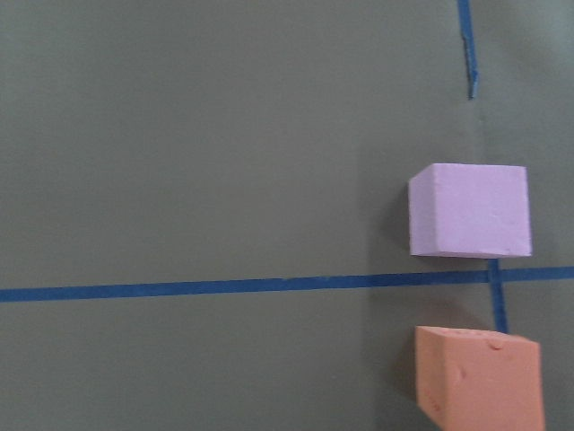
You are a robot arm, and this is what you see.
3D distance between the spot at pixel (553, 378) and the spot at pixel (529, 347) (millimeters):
93
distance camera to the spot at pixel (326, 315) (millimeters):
322
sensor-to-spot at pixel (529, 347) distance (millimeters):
256
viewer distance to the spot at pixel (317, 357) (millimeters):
319
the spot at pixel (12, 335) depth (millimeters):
320
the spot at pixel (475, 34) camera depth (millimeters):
349
